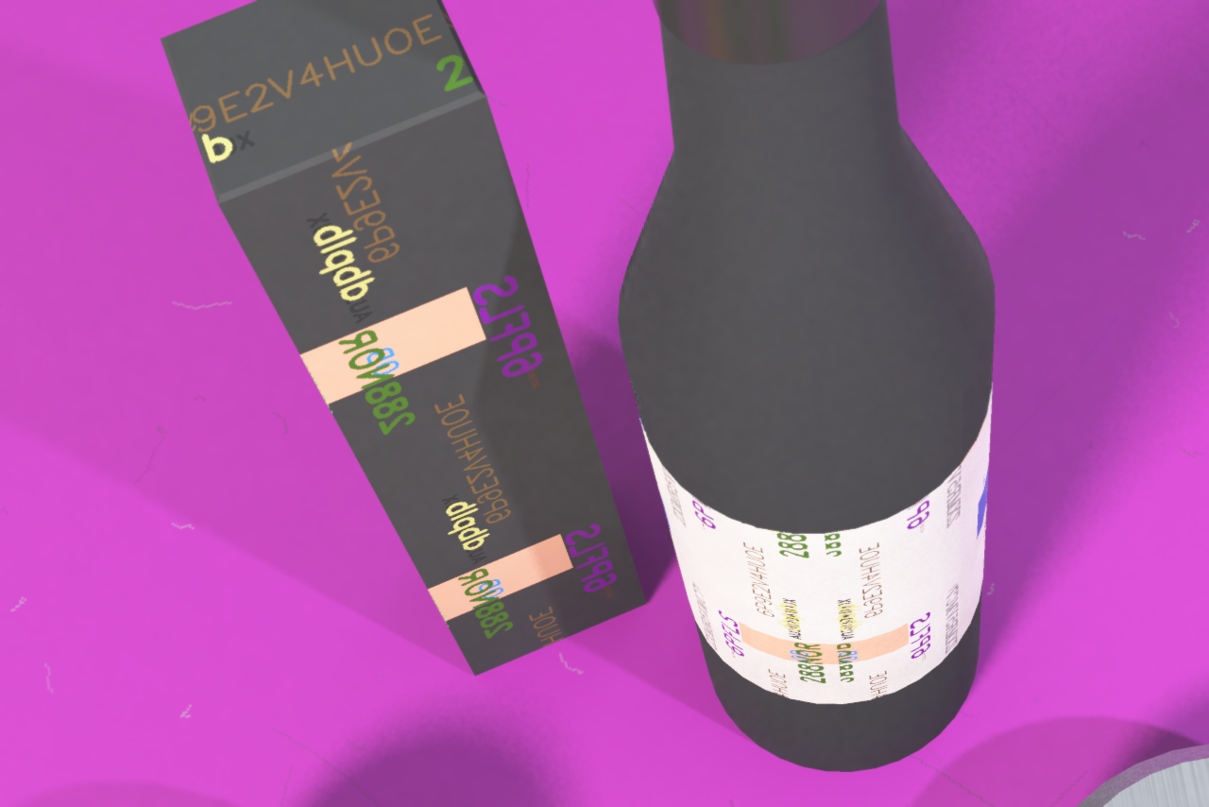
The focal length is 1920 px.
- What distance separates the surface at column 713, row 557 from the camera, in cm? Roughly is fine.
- ~33 cm
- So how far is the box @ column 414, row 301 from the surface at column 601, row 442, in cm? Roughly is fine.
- ~15 cm
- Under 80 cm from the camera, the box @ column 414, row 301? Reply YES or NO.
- YES
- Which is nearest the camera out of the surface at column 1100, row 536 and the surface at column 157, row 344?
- The surface at column 1100, row 536
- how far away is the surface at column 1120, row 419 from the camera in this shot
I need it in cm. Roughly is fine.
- ~44 cm
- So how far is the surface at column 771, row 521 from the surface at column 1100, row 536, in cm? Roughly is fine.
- ~15 cm
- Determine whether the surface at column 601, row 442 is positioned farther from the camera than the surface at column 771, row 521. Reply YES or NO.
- YES
